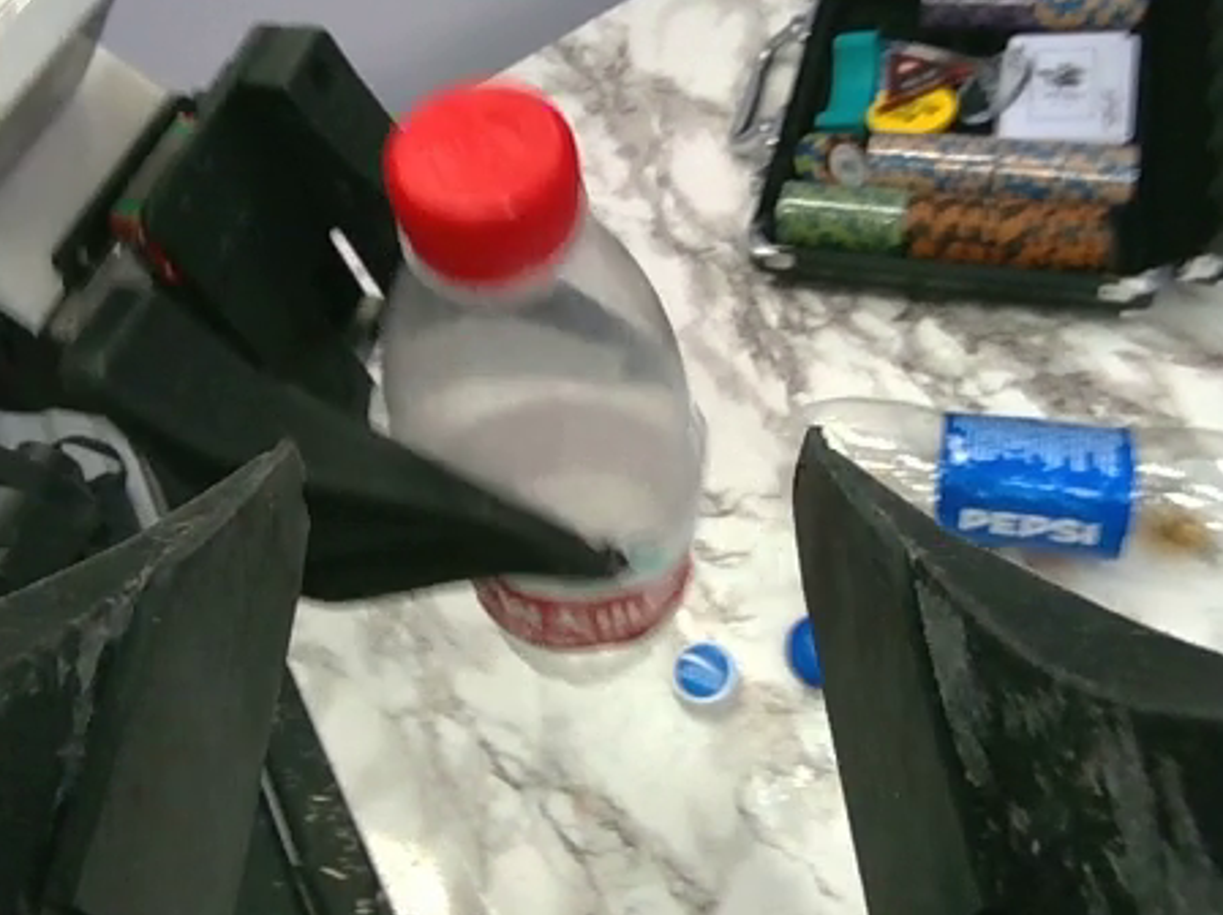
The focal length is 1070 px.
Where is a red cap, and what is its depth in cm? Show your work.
Pixel: (486, 153)
Edge pixels: (462, 89), (510, 279)
Size in the image = √((510 − 462)² + (279 − 89)²) = 196 px
Real size ≈ 3.1 cm
Depth = focal length × real size / size in the image = 1070 × 3.1 / 196 = 16.9 cm
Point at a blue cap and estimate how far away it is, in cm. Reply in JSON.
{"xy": [704, 676], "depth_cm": 46.8}
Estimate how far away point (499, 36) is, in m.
0.81
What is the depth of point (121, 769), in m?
0.09
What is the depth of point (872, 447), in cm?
48.9
